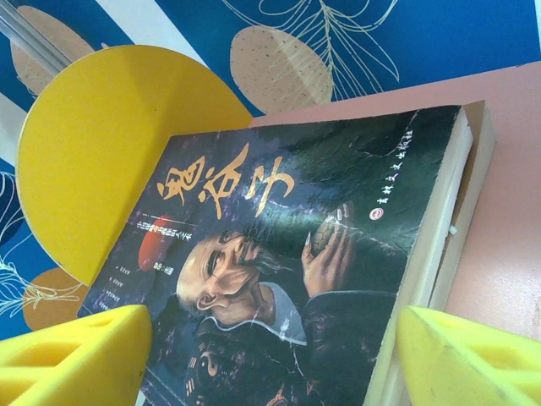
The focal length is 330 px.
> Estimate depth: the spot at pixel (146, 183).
0.254 m
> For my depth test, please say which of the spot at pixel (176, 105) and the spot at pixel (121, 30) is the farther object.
The spot at pixel (121, 30)
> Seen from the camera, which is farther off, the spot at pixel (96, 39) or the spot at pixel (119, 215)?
The spot at pixel (96, 39)
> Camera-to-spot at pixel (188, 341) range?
0.147 m
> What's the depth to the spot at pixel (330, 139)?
0.157 m
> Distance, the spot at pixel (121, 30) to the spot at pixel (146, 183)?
0.453 m
